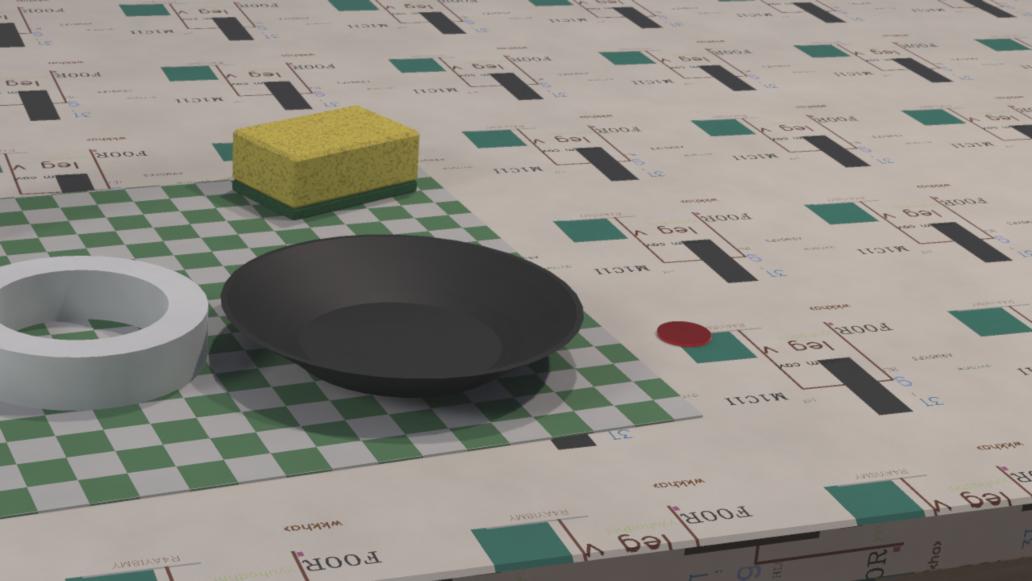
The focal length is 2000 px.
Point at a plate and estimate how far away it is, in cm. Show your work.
Position in the image: (401, 311)
Edges: (223, 309), (581, 323)
Apparent size = sqrt((581 - 223)^2 + (323 - 309)^2) = 358 px
True size: about 15.6 cm
Distance = focal length * true size / apparent size = 2000 * 15.6 / 358 = 87.2 cm
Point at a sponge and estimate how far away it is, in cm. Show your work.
Position in the image: (325, 161)
Edges: (232, 181), (419, 143)
Apparent size = sqrt((419 - 232)^2 + (181 - 143)^2) = 191 px
True size: about 10.2 cm
Distance = focal length * true size / apparent size = 2000 * 10.2 / 191 = 106.8 cm
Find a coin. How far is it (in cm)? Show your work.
Position in the image: (684, 333)
Edges: (657, 334), (711, 334)
Apparent size = 711 - 657 = 54 px
True size: about 2.6 cm
Distance = focal length * true size / apparent size = 2000 * 2.6 / 54 = 96.3 cm
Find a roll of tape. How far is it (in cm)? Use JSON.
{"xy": [104, 361], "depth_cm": 81.5}
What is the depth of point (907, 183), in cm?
116.4
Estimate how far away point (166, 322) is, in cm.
84.9
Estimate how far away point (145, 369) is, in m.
0.826
